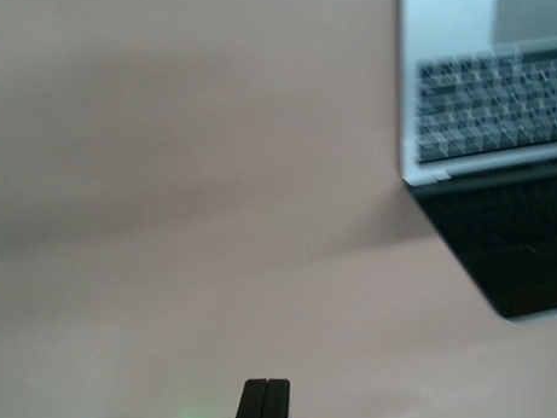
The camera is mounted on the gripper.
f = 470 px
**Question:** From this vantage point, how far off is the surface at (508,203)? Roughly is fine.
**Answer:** Roughly 44cm.

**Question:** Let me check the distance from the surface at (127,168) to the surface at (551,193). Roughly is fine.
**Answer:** Roughly 41cm.

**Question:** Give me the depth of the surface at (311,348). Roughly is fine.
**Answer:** Roughly 58cm.

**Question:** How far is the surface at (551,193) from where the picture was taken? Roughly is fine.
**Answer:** Roughly 44cm.

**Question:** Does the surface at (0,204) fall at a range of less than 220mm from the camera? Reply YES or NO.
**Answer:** NO.

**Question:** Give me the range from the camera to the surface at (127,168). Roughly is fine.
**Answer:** Roughly 45cm.

